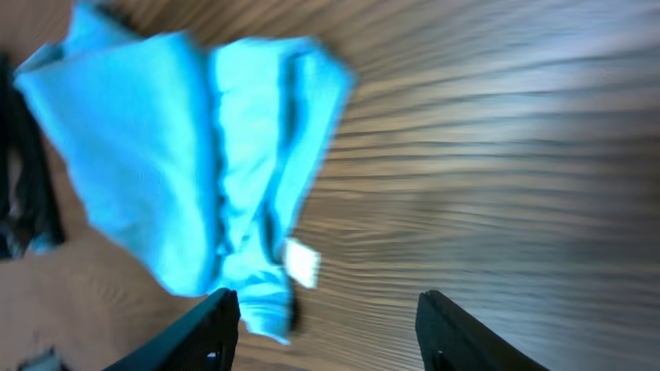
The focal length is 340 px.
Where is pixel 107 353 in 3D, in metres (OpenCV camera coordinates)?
(-0.350, 0.271, 0.528)

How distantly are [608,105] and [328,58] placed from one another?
113 mm

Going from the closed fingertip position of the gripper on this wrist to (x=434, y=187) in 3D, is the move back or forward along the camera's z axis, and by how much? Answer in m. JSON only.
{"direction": "forward", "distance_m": 0.054}

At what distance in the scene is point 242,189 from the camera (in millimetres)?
211

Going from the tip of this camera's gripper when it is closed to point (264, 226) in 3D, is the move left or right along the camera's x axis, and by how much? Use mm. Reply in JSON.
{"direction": "left", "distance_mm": 40}

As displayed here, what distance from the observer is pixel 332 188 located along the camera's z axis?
0.18 m

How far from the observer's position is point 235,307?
0.10 m

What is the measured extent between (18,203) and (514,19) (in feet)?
2.09

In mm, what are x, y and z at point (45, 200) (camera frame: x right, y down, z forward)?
(-434, 25, 511)

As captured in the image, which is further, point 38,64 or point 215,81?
point 38,64

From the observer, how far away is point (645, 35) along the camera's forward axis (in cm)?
10.0

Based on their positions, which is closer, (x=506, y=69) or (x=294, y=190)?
(x=506, y=69)

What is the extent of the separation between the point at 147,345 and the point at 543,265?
13.6 cm

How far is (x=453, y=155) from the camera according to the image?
0.462ft

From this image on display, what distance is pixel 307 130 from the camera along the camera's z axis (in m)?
0.18

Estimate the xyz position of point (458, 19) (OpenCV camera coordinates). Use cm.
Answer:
(5.1, -6.4, 12.8)

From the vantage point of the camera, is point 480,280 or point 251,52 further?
point 251,52

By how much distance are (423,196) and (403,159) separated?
1.9 centimetres

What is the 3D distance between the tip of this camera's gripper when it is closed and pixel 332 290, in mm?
109

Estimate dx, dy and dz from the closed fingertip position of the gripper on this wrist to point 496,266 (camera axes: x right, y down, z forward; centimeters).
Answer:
(7.1, 0.0, 4.5)

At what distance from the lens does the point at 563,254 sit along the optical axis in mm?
124

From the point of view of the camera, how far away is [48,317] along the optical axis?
0.76 meters

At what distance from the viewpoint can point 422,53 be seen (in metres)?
0.14

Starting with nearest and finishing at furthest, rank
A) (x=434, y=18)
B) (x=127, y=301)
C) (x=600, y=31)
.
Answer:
(x=600, y=31)
(x=434, y=18)
(x=127, y=301)

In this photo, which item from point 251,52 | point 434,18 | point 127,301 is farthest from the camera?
point 127,301

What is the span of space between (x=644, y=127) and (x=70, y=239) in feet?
2.14

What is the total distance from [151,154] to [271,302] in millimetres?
127
